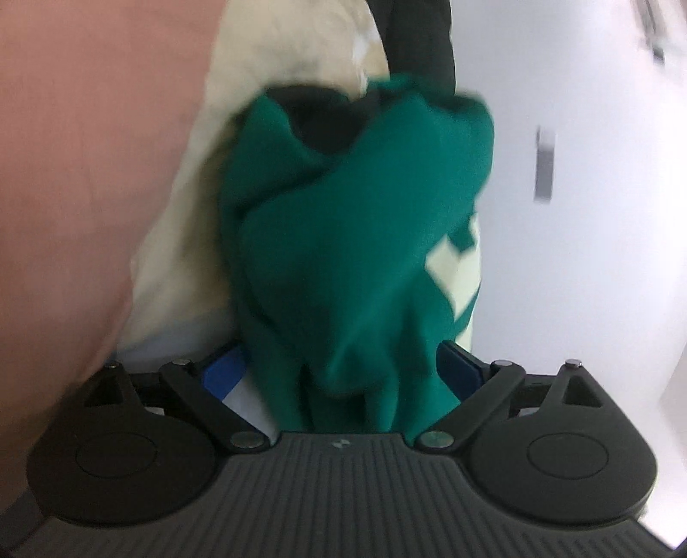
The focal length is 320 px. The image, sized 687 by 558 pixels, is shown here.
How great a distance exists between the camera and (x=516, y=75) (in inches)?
45.16

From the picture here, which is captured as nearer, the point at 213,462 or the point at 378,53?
the point at 213,462

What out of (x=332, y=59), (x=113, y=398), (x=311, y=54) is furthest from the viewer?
(x=332, y=59)

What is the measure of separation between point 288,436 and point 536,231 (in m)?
1.634

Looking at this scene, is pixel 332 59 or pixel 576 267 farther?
pixel 576 267

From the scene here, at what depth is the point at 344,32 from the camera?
19.4 cm

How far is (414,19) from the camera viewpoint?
26.6 centimetres

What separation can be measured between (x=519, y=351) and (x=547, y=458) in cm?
185.0

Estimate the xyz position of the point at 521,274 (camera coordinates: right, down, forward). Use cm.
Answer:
(89.9, 1.0, 145.4)

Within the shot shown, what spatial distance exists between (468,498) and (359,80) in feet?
0.927

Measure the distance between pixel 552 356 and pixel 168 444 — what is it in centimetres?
197.3

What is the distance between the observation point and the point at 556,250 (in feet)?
4.454

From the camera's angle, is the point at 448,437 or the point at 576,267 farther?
the point at 576,267

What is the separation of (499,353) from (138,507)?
1875 mm

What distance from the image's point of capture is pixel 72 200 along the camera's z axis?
0.051 meters

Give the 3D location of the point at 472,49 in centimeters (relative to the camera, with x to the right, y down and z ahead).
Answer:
(61.1, -105.9, 116.4)

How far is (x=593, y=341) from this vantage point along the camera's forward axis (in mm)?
1415

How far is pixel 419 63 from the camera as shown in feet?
1.061

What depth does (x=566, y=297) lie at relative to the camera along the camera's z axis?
1409mm

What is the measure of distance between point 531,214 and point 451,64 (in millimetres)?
1249

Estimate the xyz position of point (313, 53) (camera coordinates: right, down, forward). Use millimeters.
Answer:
(-17, -121, 147)

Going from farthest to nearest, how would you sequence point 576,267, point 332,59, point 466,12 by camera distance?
point 576,267 → point 466,12 → point 332,59

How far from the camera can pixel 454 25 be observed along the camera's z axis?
1.141m
